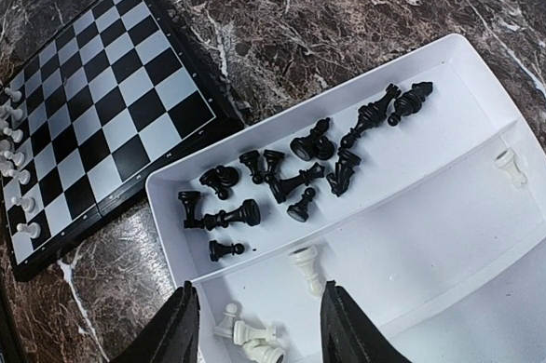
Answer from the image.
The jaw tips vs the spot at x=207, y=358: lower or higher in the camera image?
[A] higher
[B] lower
[A] higher
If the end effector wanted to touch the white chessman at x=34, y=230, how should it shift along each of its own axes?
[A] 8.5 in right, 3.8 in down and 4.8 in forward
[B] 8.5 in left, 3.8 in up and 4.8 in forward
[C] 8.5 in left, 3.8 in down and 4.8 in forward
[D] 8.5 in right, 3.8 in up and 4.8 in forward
[C] 8.5 in left, 3.8 in down and 4.8 in forward
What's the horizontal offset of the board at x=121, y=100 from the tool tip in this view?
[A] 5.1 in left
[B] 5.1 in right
[A] 5.1 in left
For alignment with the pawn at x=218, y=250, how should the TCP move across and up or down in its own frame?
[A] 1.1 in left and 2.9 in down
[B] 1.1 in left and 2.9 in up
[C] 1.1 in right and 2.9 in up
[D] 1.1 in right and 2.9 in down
[A] 1.1 in left and 2.9 in down
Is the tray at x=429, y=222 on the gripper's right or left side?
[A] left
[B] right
[B] right
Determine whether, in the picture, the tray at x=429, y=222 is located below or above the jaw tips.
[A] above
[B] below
[A] above
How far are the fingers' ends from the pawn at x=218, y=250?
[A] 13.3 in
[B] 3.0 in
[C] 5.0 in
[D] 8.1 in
[C] 5.0 in
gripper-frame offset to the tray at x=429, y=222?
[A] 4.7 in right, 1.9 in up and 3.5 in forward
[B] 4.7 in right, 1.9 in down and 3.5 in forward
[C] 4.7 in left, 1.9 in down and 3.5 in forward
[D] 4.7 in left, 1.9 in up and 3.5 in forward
[B] 4.7 in right, 1.9 in down and 3.5 in forward
